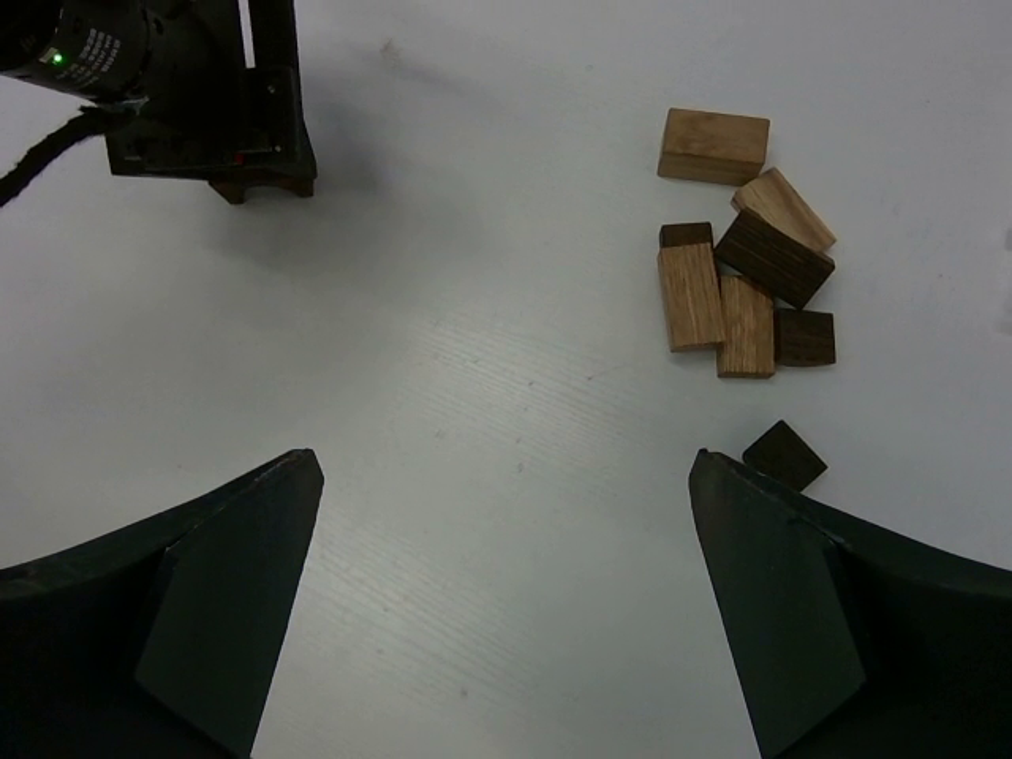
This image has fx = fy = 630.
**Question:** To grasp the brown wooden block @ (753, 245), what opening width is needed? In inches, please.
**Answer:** The brown wooden block @ (753, 245): about 1.1 inches.

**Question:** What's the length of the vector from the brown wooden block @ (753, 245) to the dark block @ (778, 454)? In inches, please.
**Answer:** They're about 4.6 inches apart.

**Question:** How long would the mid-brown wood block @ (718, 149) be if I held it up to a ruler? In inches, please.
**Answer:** 2.4 inches end to end.

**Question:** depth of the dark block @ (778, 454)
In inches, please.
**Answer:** The camera is 13.4 inches from the dark block @ (778, 454).

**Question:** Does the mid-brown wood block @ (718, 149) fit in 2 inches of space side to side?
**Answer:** Yes.

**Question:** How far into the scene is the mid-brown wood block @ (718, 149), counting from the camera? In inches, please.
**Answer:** Somewhere near 14.3 inches.

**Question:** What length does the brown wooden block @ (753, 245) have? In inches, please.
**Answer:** Approximately 2.3 inches.

